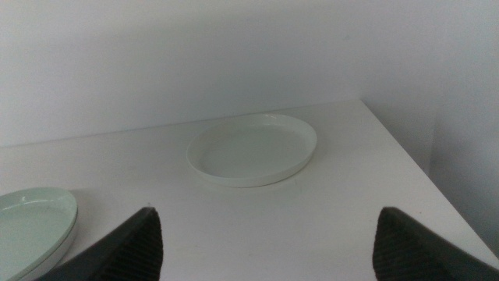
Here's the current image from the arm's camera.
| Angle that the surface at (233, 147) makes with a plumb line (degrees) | 89 deg |
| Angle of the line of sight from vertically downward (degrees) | 61 deg |
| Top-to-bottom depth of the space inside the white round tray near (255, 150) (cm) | 1.6 centimeters |
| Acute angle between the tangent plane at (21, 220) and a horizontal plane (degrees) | 3 deg |
